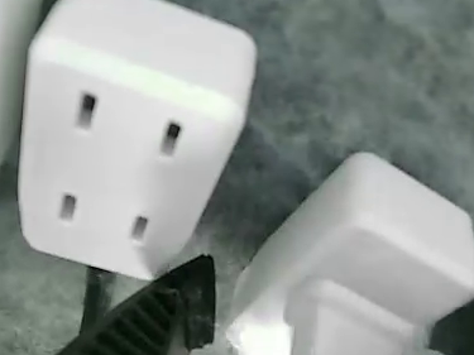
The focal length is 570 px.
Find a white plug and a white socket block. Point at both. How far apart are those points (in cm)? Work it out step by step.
White plug: at (374, 258), depth ≈ 9.2 cm
White socket block: at (142, 81), depth ≈ 7.8 cm
Offset in the image plane ≈ 4.3 cm
Depth offset = 9.2 - 7.8 = 1.4 cm
Total distance = √(offset in the image plane² + depth offset²) = √(4.3² + 1.4²) = 4.5 cm
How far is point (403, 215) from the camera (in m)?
0.093
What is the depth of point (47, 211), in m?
0.095
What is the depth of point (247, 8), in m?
0.093
